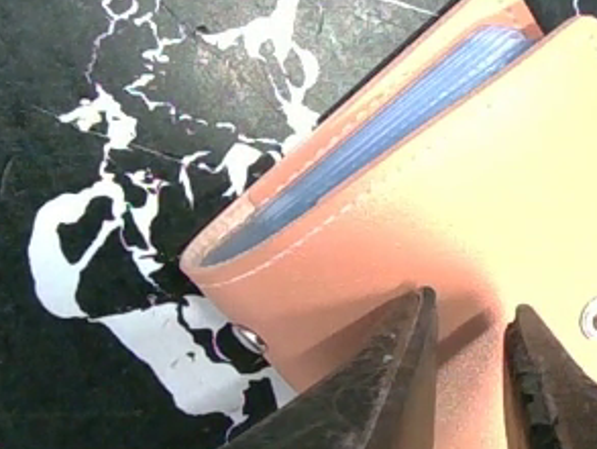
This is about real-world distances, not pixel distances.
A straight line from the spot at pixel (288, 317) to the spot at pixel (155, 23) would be 4.9 cm long.
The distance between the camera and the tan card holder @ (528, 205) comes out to 14.7 cm.
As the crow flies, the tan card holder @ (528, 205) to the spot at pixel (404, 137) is 2.5 cm.
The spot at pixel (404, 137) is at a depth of 14.0 cm.
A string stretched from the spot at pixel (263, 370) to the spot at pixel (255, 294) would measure 2.6 cm.
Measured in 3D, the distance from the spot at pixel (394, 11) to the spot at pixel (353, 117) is 1.9 cm.
